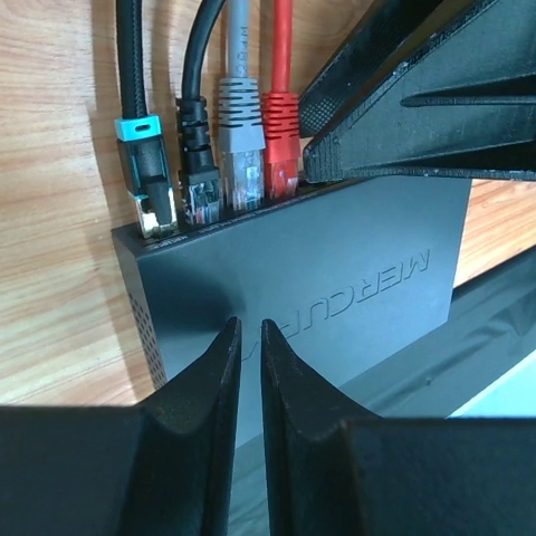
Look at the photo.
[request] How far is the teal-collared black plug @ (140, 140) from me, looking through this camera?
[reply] 0.118 metres
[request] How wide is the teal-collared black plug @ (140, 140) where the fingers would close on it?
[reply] 0.013 metres
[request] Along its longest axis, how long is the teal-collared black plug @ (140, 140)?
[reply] 0.034 metres
